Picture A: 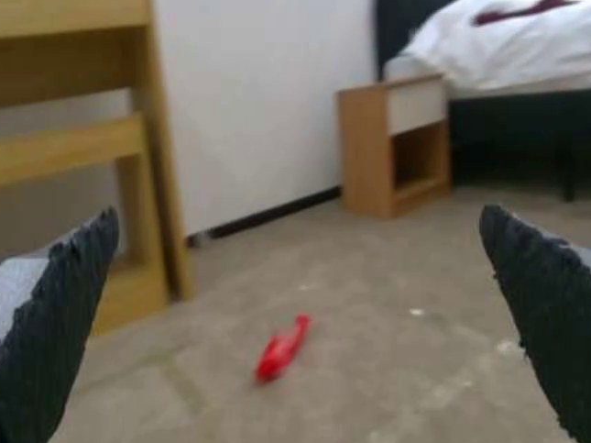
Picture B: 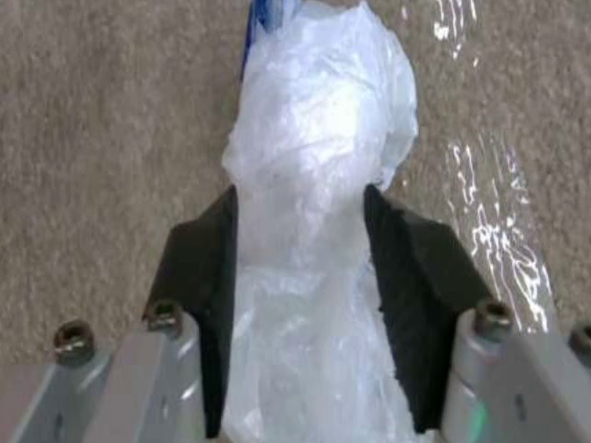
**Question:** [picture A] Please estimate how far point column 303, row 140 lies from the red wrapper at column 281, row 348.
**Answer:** Approximately 1.37 m.

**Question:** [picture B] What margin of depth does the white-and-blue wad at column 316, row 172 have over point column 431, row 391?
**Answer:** Approximately 0.04 m.

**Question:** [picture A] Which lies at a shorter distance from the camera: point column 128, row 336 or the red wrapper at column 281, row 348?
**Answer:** The red wrapper at column 281, row 348.

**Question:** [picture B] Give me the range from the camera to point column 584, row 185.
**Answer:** Approximately 0.16 m.

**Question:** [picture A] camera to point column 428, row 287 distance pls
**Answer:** Approximately 1.32 m.

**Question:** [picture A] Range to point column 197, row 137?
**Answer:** Approximately 1.99 m.

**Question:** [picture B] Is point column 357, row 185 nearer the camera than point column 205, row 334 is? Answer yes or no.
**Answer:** No.

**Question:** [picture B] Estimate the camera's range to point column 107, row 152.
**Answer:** Approximately 0.21 m.

